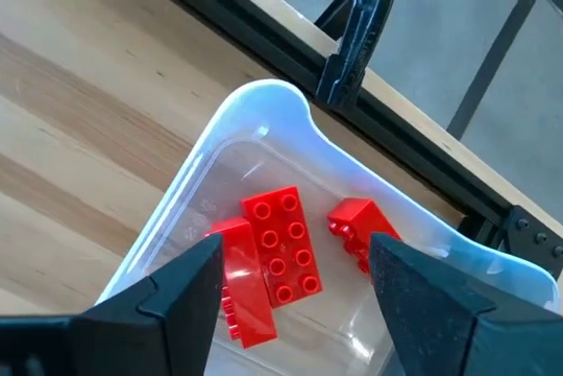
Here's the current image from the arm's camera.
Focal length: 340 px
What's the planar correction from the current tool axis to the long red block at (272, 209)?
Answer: left by 0.8 cm / down by 2.0 cm
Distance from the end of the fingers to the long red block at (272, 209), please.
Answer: roughly 7.9 cm
